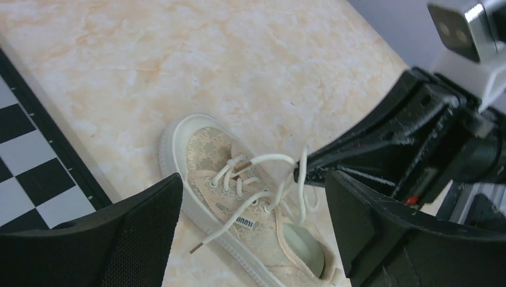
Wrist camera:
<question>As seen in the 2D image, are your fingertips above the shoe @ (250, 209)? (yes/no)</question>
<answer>Yes.</answer>
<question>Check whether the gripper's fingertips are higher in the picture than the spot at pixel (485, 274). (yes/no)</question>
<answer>Yes.</answer>
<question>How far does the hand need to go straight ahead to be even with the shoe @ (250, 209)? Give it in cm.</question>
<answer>~3.5 cm.</answer>
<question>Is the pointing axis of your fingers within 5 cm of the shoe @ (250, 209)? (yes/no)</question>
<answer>No.</answer>
